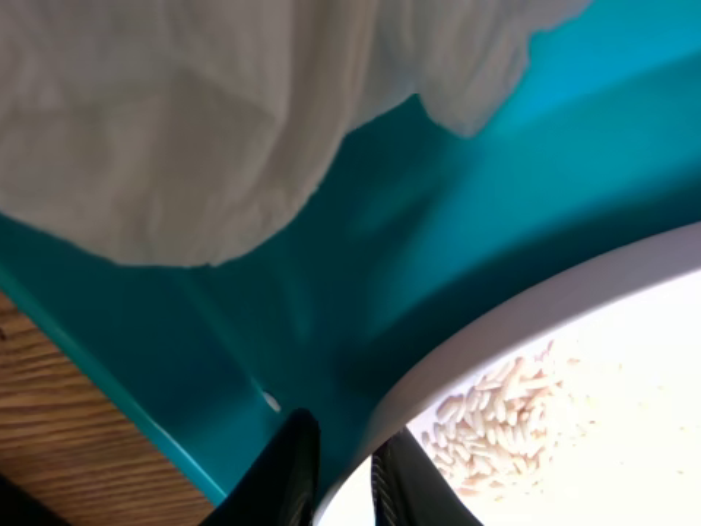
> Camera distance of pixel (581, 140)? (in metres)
It's about 0.077 metres away.
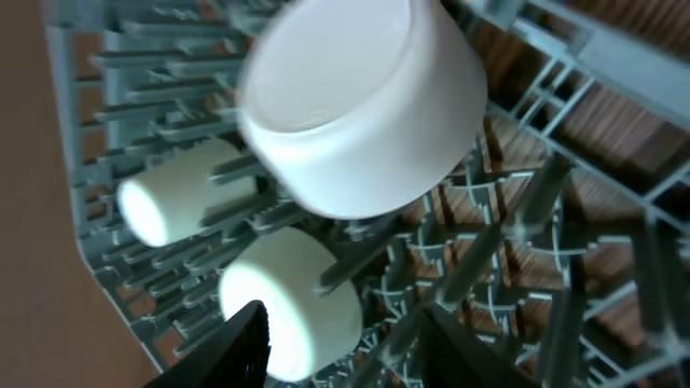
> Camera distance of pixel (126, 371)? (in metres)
It's about 0.786 metres away.
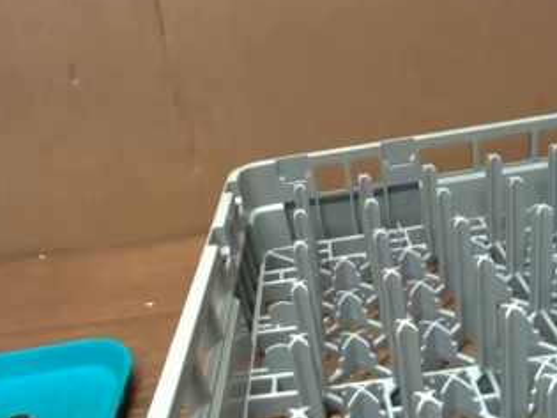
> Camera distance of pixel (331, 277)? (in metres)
It's about 0.483 metres away.
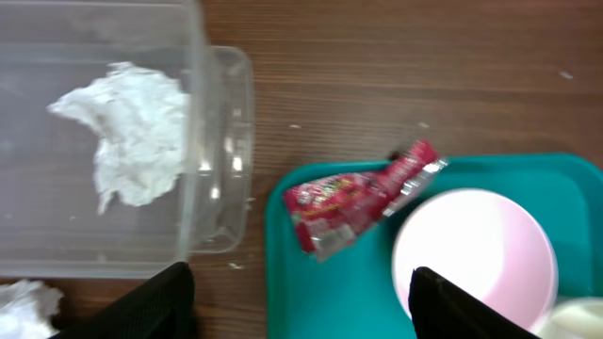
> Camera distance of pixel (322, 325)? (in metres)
It's about 0.277 metres away.
